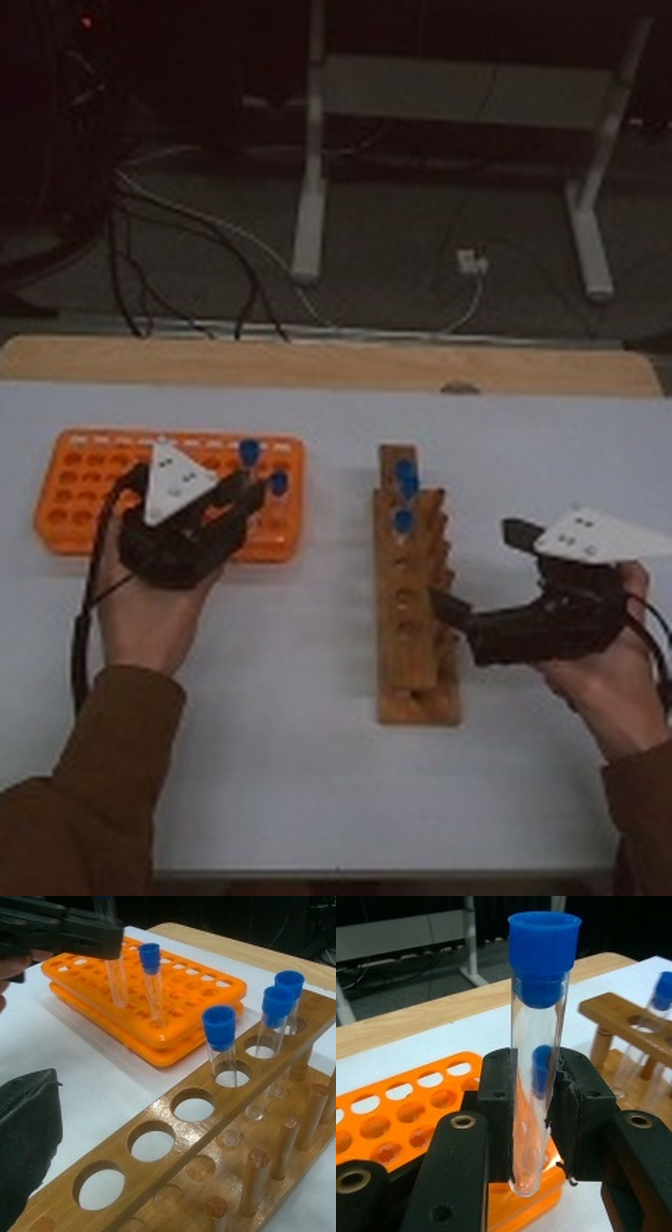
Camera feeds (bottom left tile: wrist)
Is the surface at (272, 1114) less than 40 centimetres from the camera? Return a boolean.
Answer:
true
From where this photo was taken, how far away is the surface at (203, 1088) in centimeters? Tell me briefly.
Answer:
Its depth is about 17.2 centimetres.
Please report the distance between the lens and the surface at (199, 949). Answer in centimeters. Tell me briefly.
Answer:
It's roughly 50.2 centimetres from the lens.
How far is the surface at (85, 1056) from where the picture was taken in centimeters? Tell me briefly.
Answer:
It's about 34.0 centimetres away.
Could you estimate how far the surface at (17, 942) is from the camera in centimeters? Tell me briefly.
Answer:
20.1 centimetres, roughly.
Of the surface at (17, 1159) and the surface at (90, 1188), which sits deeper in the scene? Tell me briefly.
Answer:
My answer is the surface at (90, 1188).
